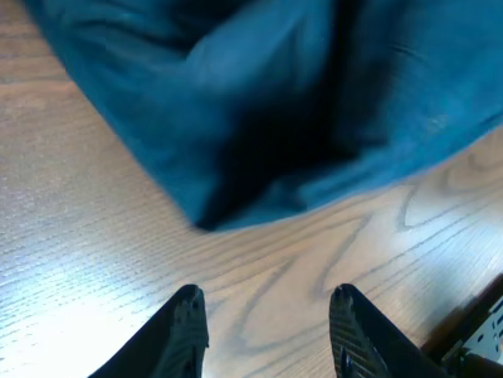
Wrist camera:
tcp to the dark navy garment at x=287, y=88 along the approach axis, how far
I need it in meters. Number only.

0.272

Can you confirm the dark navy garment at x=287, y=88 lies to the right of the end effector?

yes

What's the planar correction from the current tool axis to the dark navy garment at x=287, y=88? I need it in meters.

right by 0.015, then down by 0.027

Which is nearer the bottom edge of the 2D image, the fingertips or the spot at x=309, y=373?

the spot at x=309, y=373

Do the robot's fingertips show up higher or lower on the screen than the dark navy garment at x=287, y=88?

lower

